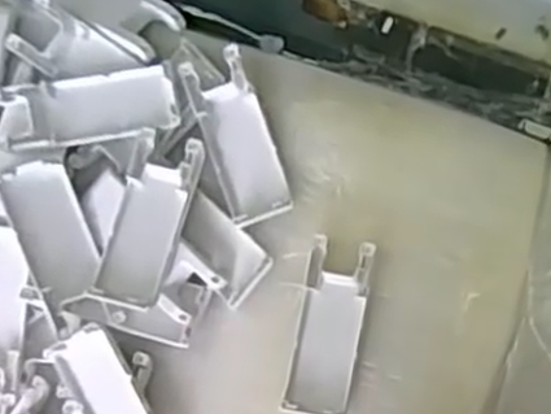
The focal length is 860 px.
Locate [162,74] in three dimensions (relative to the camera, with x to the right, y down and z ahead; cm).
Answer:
(-6.2, -7.7, 56.3)

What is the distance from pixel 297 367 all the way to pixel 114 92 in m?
0.20

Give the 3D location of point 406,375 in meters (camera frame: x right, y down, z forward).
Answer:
(0.075, 0.098, 0.495)

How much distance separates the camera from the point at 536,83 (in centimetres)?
51.2

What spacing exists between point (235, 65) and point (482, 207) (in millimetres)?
172

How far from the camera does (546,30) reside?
1.699ft

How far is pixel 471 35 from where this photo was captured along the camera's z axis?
0.53 metres

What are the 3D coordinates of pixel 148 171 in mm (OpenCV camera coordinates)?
(-70, -19, 554)

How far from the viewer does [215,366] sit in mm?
534

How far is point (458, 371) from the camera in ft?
1.59

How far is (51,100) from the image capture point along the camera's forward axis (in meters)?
0.57

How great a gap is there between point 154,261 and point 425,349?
165mm

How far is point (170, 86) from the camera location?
0.56 metres

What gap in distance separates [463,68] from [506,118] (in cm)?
4.2

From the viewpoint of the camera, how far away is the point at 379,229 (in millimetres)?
517

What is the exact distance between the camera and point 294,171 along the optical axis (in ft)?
1.77

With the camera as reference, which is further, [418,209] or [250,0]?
[250,0]

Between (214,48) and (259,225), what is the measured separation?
0.12m

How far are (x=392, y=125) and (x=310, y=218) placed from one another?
0.07 m
